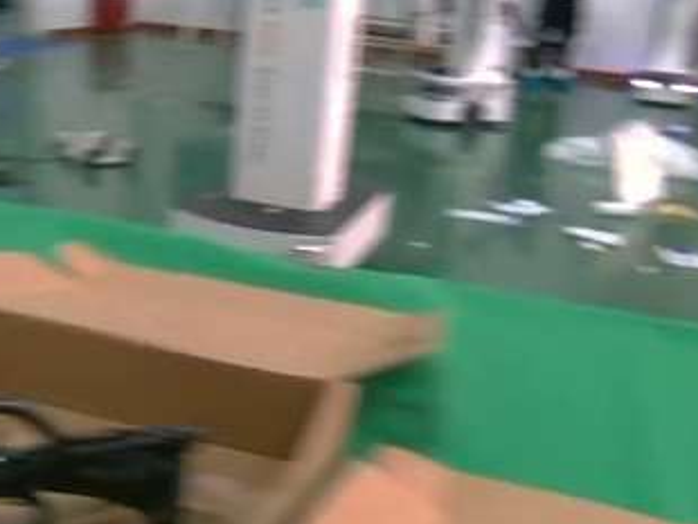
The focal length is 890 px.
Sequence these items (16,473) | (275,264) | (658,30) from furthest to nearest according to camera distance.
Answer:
(658,30) → (275,264) → (16,473)

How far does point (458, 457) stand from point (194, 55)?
277.00 inches

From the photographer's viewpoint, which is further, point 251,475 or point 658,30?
point 658,30

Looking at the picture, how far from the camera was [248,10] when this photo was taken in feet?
7.946

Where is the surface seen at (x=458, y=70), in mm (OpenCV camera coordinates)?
(664, -1185, 5606)

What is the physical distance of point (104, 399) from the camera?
1.591ft

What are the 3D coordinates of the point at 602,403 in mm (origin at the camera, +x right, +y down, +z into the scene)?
(156, 88, 563)

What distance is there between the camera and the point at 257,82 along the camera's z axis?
2484 mm

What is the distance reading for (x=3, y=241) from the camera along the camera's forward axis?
2.445 feet

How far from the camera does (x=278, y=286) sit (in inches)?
27.61

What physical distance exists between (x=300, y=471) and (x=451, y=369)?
238mm

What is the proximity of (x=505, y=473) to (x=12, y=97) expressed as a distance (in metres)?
5.643

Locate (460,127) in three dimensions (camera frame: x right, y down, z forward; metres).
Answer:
(0.680, -0.838, 5.617)

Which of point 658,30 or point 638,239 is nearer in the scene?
point 638,239

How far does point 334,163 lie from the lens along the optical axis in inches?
104.57

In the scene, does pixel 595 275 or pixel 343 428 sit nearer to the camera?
pixel 343 428

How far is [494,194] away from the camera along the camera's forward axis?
4229 millimetres

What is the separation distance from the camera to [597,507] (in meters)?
0.444

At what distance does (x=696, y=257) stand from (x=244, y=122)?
80.38 inches

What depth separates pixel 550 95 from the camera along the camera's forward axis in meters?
6.878

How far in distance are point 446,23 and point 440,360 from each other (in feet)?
17.444

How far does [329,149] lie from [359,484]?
224.3cm

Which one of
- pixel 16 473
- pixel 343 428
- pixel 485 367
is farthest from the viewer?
pixel 485 367
